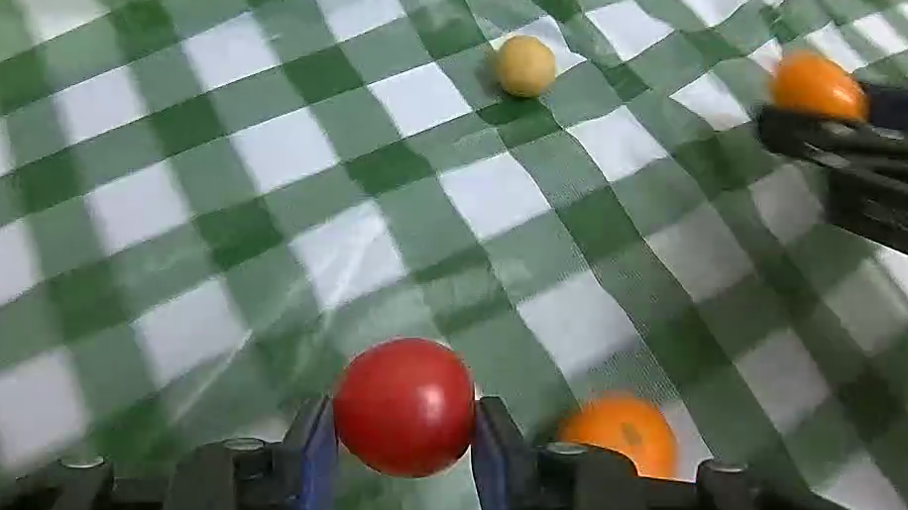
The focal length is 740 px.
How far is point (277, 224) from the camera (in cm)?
25.8
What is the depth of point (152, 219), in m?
0.255
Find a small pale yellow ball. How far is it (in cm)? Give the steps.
Pixel: (524, 65)
Edge pixels: (502, 45), (546, 88)
Size in pixels = √((546 − 502)² + (88 − 45)²) = 62 px
Physical size ≈ 2.5 cm
Depth = focal length × physical size / size in pixels = 740 × 2.5 / 62 = 29.8 cm
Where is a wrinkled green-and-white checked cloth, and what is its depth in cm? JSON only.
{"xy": [32, 70], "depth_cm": 28.4}
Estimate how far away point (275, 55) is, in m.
0.301
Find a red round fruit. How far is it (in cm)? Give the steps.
Pixel: (403, 402)
Edge pixels: (332, 408), (475, 408)
Size in pixels = 475 − 332 = 143 px
Physical size ≈ 2.7 cm
Depth = focal length × physical size / size in pixels = 740 × 2.7 / 143 = 14.0 cm
